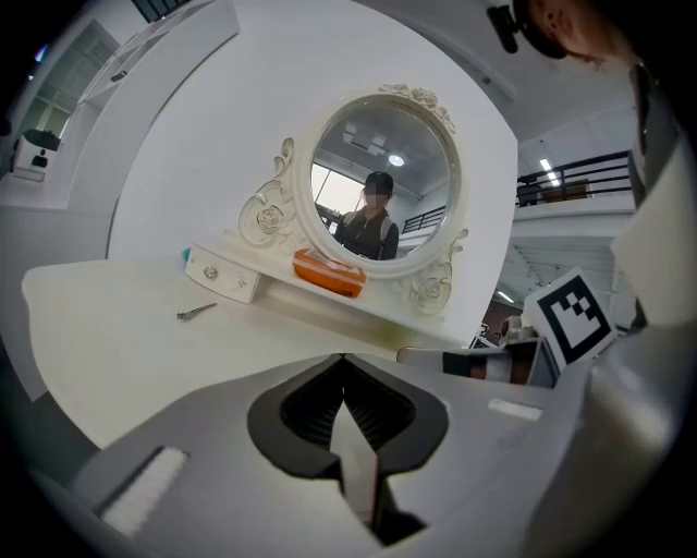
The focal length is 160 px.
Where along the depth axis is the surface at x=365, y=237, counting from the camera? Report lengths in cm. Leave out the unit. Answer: 45.2
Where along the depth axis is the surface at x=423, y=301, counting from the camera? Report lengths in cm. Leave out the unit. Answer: 46.7
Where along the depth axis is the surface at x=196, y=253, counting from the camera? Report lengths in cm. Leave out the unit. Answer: 27.1
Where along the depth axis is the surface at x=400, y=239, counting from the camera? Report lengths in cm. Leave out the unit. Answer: 46.2
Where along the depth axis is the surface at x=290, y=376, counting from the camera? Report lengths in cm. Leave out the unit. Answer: 7.4
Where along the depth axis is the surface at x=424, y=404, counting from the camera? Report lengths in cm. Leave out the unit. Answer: 5.0
